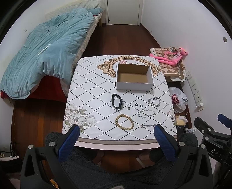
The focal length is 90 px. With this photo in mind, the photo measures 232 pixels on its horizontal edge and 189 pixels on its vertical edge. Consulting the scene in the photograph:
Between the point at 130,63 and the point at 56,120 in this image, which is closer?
the point at 130,63

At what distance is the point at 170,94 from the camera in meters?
0.81

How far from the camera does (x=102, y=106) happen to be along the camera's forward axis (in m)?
0.42

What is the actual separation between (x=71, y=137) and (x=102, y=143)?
0.994 ft

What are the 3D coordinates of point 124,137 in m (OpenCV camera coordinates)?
(0.036, 0.168, 0.359)

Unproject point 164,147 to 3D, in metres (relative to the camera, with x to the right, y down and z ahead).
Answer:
(0.053, 0.054, 0.079)

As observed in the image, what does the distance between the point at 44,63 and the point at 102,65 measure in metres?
0.37

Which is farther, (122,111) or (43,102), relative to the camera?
(43,102)

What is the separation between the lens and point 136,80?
1.552 ft

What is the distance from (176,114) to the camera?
81.9 cm

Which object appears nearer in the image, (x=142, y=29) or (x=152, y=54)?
(x=152, y=54)

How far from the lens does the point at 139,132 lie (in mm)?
368

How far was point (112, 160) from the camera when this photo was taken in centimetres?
66.5

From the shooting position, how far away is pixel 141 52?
1.25 meters

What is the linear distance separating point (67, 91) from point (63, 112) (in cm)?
43.2

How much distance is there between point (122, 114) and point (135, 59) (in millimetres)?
378

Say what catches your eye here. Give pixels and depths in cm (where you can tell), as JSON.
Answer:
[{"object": "chunky silver chain", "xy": [154, 101]}, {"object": "teal duvet", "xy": [43, 50]}, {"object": "black watch band", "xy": [117, 101]}, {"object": "wooden bead bracelet", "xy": [124, 122]}, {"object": "tiny earring", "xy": [128, 108], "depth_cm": 41.1}, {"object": "table", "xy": [90, 93], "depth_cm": 44.7}]

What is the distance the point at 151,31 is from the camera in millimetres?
1354
